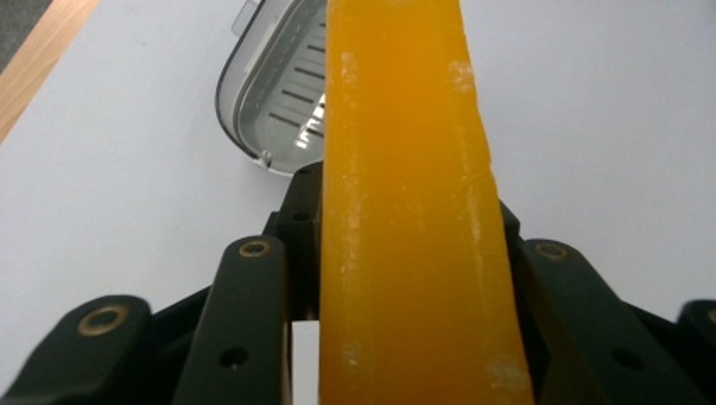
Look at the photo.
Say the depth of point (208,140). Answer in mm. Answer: About 259 millimeters
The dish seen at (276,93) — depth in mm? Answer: About 225 millimeters
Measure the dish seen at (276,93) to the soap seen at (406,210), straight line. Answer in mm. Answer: About 177 millimeters
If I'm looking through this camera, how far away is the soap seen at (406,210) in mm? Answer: About 74 millimeters
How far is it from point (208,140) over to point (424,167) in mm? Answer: About 221 millimeters
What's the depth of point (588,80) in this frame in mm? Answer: About 235 millimeters
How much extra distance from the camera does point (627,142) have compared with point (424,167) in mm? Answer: About 151 millimeters
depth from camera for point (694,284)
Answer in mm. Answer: About 214 millimeters
